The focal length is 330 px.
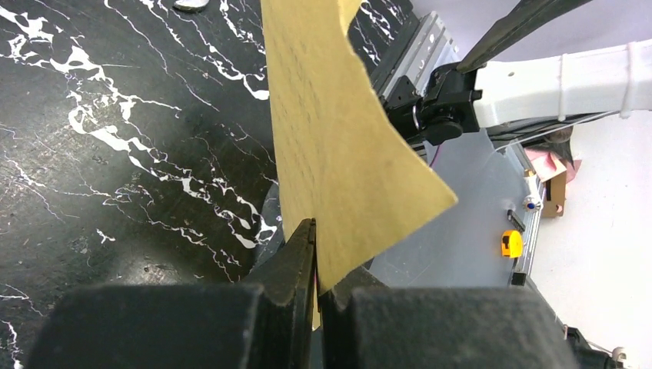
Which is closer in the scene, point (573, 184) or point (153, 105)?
point (153, 105)

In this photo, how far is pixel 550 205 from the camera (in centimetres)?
231.4

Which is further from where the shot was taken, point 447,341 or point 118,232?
point 118,232

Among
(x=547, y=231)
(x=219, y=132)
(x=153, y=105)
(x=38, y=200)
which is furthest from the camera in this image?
(x=547, y=231)

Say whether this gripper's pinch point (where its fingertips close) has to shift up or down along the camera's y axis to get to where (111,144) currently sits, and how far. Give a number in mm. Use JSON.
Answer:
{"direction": "up", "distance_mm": 55}

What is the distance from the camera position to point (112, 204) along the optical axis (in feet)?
0.921

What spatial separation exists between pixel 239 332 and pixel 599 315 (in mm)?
2501

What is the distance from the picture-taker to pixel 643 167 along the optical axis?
2.224 metres

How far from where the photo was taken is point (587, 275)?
200.2 centimetres

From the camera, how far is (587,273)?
79.15 inches

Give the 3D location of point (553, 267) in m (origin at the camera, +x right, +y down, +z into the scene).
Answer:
(1.525, 0.525, 2.148)

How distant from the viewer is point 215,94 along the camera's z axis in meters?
0.349

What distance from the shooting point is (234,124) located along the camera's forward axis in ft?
1.181

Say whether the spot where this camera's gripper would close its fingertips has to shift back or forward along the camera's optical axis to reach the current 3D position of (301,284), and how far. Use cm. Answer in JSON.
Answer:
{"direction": "back", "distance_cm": 6.9}

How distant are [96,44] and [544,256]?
8.723 feet

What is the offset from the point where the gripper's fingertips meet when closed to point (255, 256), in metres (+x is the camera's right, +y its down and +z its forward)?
(-0.067, 0.056, 0.207)

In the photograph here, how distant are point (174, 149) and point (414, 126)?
299mm

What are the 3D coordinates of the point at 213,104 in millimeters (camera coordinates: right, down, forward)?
(-111, -87, 347)

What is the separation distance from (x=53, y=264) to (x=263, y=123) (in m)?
0.232

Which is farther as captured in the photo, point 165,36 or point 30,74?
point 165,36

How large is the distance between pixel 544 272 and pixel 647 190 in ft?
2.728

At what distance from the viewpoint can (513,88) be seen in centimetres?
35.7

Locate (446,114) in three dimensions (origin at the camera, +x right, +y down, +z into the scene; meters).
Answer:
(0.151, -0.088, 0.396)

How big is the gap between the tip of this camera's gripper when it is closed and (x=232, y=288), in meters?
0.116

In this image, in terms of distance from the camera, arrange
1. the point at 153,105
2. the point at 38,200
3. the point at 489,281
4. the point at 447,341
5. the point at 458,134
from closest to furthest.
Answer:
1. the point at 447,341
2. the point at 38,200
3. the point at 153,105
4. the point at 458,134
5. the point at 489,281

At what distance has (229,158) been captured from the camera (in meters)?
0.351

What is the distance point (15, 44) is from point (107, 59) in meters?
0.059
